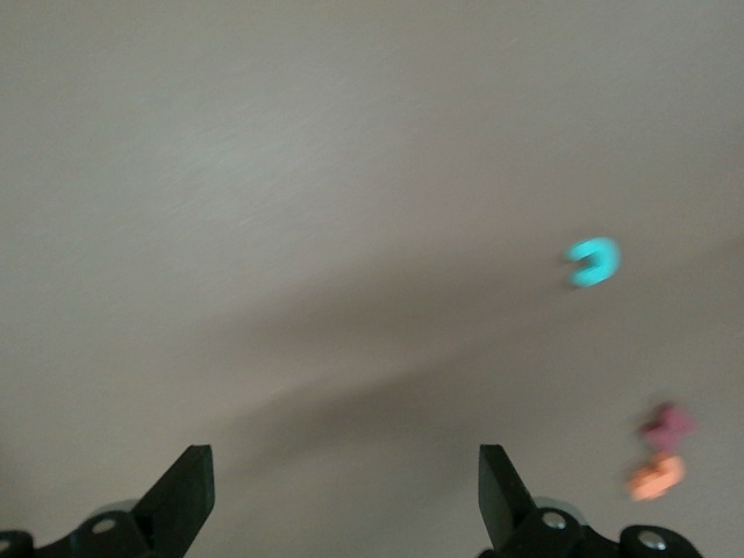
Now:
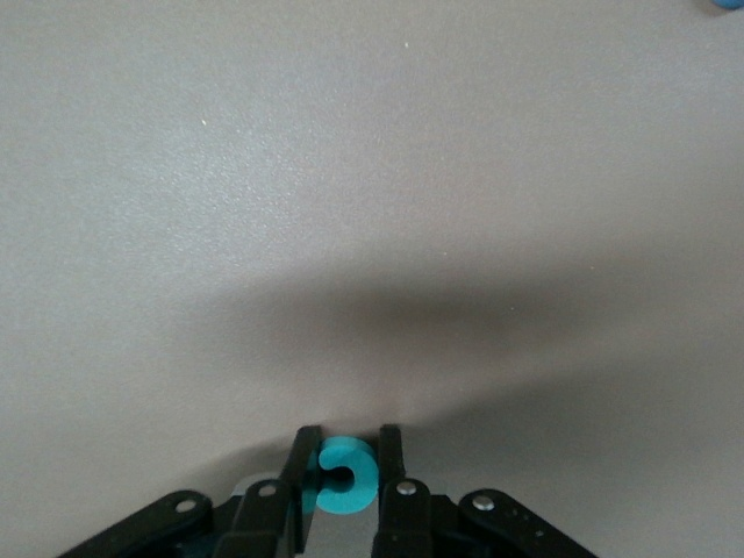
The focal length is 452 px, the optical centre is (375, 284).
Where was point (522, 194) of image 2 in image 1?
[690, 80]
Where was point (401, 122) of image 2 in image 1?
[619, 38]
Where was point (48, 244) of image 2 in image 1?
[414, 124]
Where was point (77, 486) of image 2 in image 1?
[431, 280]
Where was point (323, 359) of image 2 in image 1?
[575, 191]
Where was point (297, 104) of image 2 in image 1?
[559, 29]
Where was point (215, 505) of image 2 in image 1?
on the gripper
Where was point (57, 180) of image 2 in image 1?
[420, 83]
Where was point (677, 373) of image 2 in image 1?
out of view
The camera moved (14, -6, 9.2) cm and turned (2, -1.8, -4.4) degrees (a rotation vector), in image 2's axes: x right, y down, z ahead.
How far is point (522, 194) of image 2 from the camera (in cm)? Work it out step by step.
Same point in image 1: (690, 80)
Lens distortion: small
Corrected for the turn = (690, 80) rotated by (-2, 1.8, 4.4) degrees = (721, 120)
Disparity in x = 721 - 522 = 199 px
Pixels from centre = 721 - 375 = 346 px
Depth = (focal length · move right - pixels from centre · move ahead) / disparity = (452 · 14 - 346 · 9.2) / 199 = (6328 - 3183.2) / 199 = 3144.8 / 199 = 15.8 cm
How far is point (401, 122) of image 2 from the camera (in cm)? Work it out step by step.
Same point in image 1: (619, 38)
Lens distortion: small
Corrected for the turn = (619, 38) rotated by (-2, 1.8, 4.4) degrees = (651, 74)
Disparity in x = 651 - 401 = 250 px
Pixels from centre = 651 - 375 = 276 px
Depth = (focal length · move right - pixels from centre · move ahead) / disparity = (452 · 14 - 276 · 9.2) / 250 = (6328 - 2539.2) / 250 = 3788.8 / 250 = 15.2 cm
